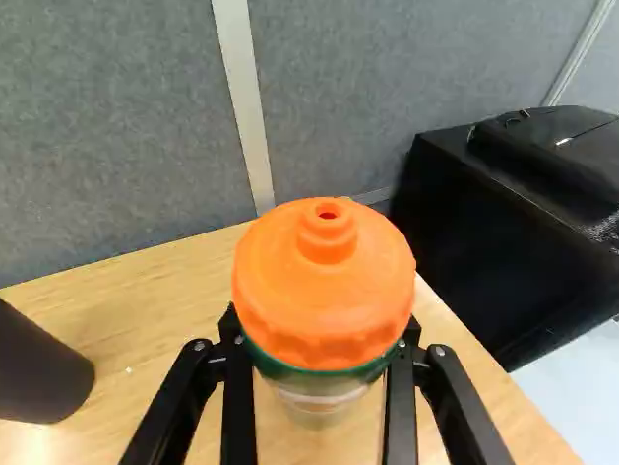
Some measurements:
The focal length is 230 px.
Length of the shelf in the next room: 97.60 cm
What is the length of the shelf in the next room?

The shelf in the next room is 97.60 cm long.

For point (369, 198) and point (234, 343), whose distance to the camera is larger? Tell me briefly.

For point (369, 198) versus point (234, 343), the deeper object is point (369, 198).

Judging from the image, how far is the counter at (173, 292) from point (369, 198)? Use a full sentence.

Point (369, 198) lies at a distance from the counter at (173, 292) of about 483 mm.

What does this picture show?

A black gripper is around a bottle with an orange lid over a light wooden surface, with a grey panel behind it and black objects on either side.

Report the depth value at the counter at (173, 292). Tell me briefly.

The depth at the counter at (173, 292) is 346 mm.

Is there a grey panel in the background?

Yes, there is a grey panel in the background.

